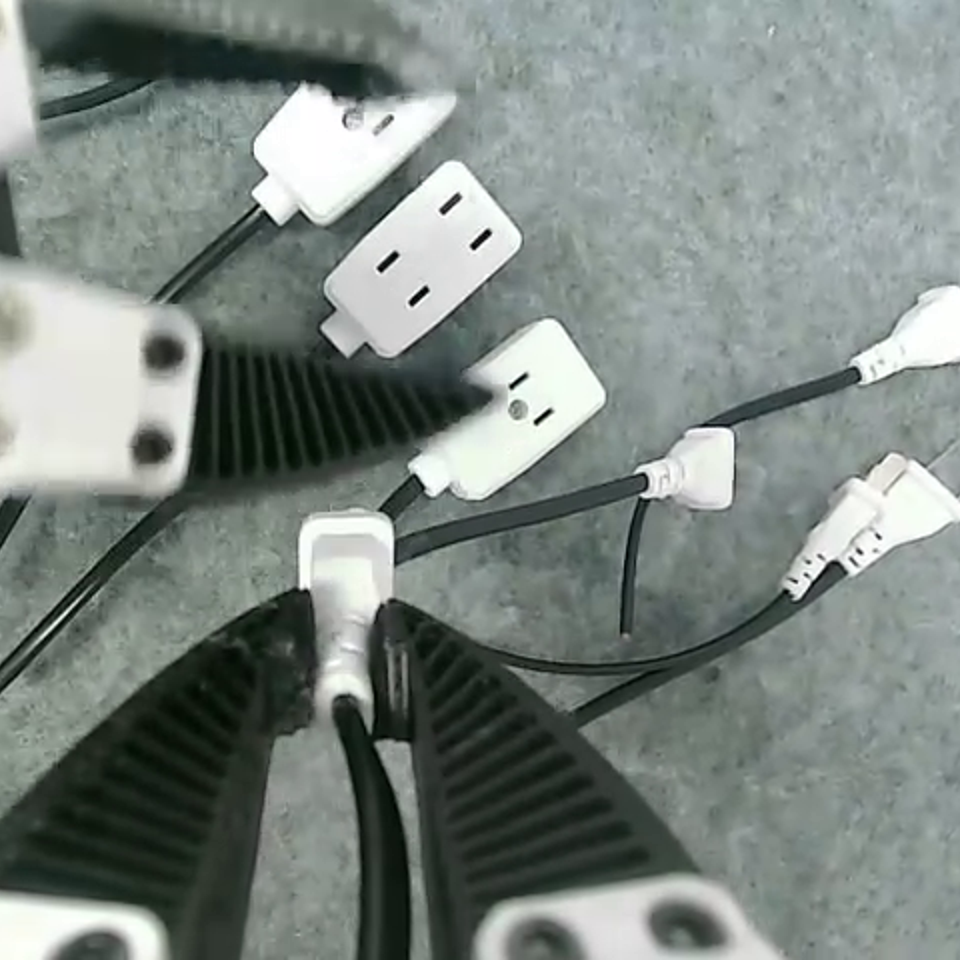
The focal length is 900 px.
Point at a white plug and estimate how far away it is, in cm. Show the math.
Pixel: (447, 239)
Edge pixels: (335, 343), (490, 198)
Size in the image = √((490 - 335)² + (343 - 198)²) = 212 px
Actual size ≈ 5.5 cm
Distance from the camera = focal length × actual size / size in the image = 900 × 5.5 / 212 = 23.3 cm
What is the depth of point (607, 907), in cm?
7.4
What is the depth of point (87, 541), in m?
0.241
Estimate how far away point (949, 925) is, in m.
0.295
